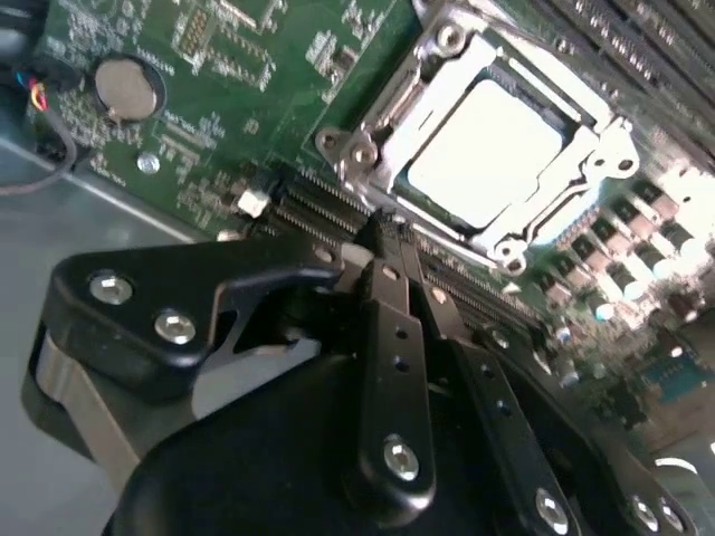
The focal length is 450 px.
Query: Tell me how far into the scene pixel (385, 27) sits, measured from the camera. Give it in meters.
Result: Around 0.14 metres
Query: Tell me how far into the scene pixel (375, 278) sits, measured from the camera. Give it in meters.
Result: Around 0.11 metres
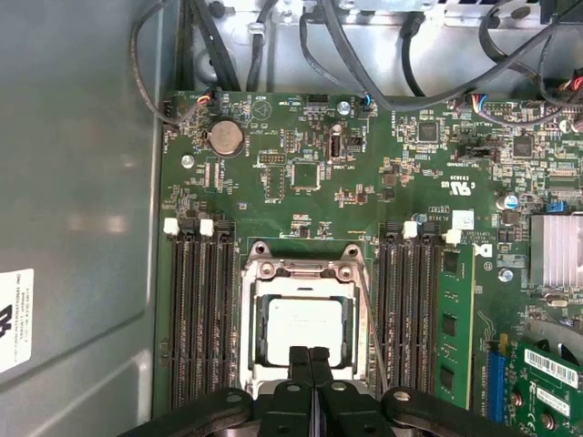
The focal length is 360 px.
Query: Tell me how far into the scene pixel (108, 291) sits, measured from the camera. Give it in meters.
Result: Around 0.17 metres
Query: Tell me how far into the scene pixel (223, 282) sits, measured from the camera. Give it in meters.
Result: Around 0.22 metres
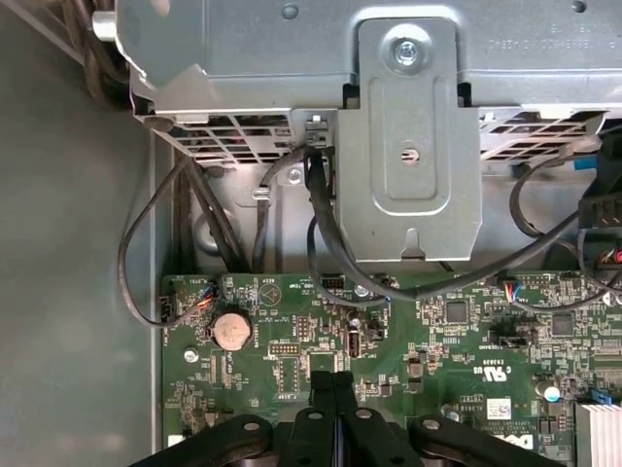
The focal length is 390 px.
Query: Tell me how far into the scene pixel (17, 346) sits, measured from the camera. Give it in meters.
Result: Around 0.11 metres
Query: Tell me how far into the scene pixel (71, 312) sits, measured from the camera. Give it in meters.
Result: Around 0.14 metres
